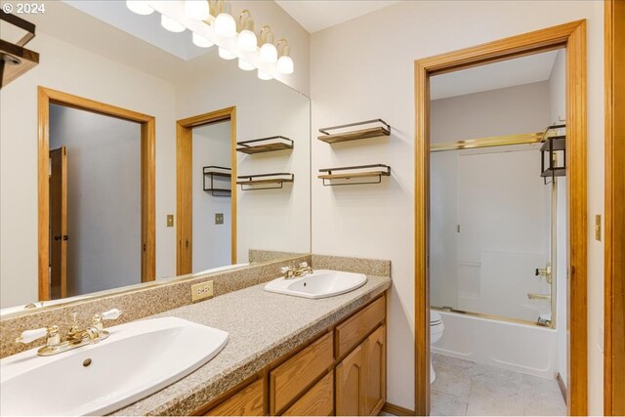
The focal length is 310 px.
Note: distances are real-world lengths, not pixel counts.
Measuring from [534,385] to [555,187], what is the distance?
1.57 meters

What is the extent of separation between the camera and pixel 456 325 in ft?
8.86

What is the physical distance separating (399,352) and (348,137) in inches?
54.2

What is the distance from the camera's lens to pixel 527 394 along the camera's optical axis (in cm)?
212

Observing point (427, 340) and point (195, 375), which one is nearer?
point (195, 375)

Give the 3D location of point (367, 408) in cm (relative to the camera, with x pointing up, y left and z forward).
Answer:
(-107, -29, 164)

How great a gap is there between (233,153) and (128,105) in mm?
623

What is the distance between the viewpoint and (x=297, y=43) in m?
2.12

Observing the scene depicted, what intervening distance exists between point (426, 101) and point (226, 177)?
1.26m

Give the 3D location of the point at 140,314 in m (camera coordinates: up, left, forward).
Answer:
(-0.40, 0.65, 1.15)

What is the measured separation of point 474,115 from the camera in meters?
3.25

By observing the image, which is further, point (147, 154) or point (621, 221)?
point (147, 154)

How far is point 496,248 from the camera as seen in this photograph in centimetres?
323

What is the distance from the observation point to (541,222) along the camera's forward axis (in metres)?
3.00

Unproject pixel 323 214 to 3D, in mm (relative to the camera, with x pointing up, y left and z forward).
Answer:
(-41, -79, 2158)

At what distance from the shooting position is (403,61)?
73.9 inches

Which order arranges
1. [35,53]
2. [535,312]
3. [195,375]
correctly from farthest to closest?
[535,312], [35,53], [195,375]

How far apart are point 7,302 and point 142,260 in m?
0.41

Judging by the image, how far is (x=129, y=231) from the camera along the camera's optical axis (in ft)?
4.06

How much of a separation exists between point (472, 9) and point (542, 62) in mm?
1365

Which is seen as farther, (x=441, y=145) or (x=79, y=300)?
(x=441, y=145)

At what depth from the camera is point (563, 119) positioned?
86.3 inches

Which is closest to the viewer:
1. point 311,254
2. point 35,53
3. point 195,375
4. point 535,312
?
point 195,375
